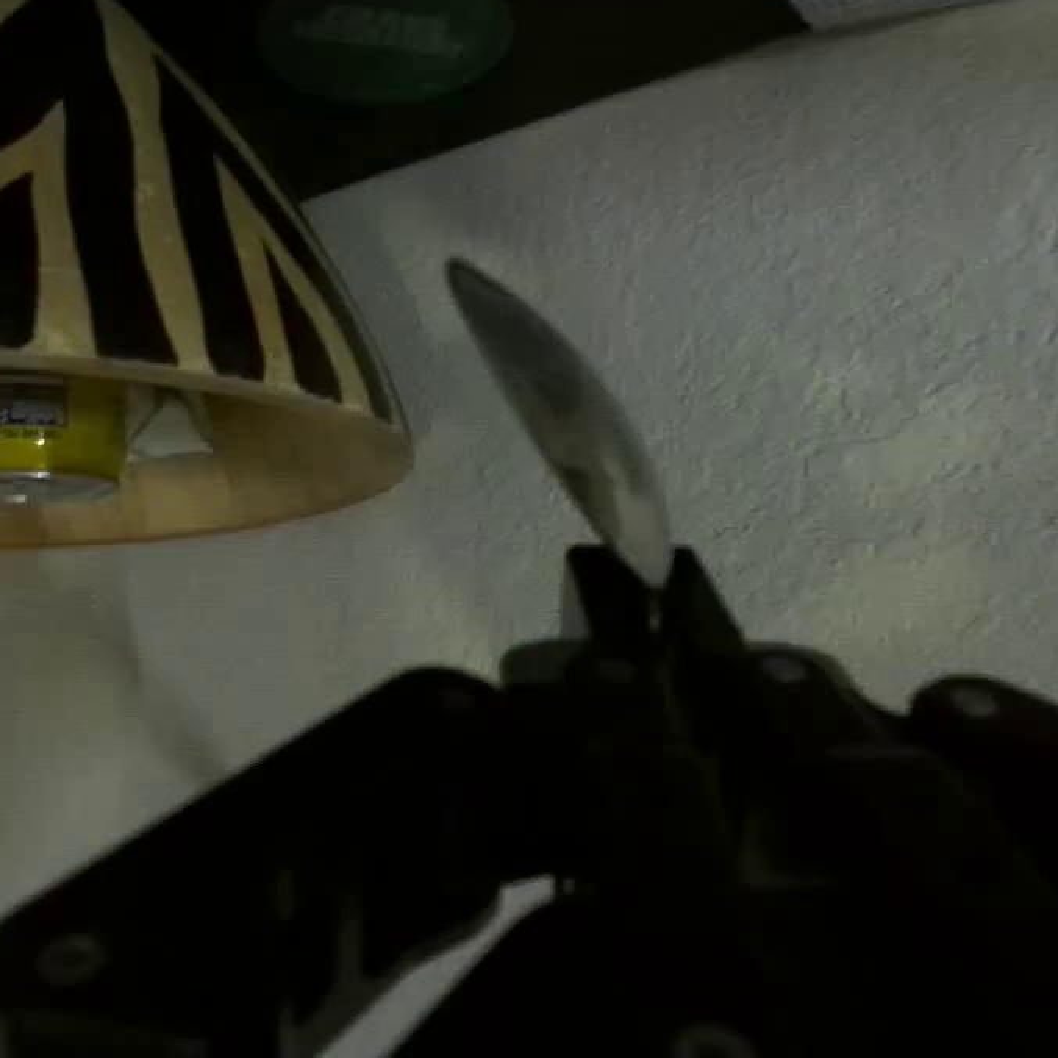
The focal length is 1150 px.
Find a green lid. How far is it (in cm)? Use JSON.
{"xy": [388, 21], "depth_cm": 40.2}
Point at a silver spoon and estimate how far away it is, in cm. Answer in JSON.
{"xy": [596, 461], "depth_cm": 16.6}
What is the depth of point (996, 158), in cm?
39.3
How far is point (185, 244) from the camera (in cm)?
30.1
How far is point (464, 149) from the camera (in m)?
0.512
